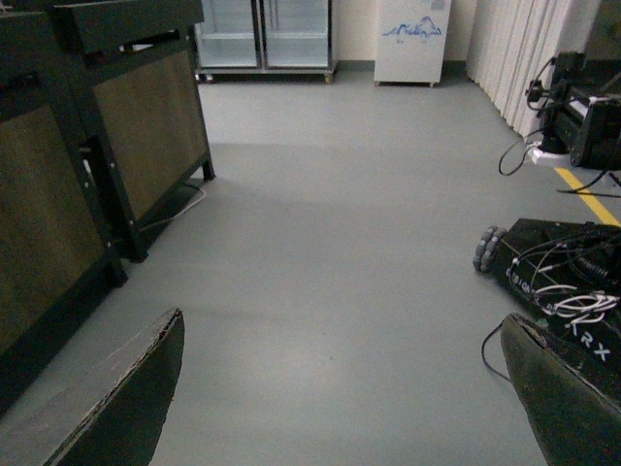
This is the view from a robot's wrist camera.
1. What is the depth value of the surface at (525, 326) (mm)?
90 millimeters
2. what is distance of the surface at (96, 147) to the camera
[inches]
42.7 inches
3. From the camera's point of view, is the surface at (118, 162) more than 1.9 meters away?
no
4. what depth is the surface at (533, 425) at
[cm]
8.8 centimeters
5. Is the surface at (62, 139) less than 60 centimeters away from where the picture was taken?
no
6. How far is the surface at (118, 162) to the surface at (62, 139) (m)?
0.214 meters
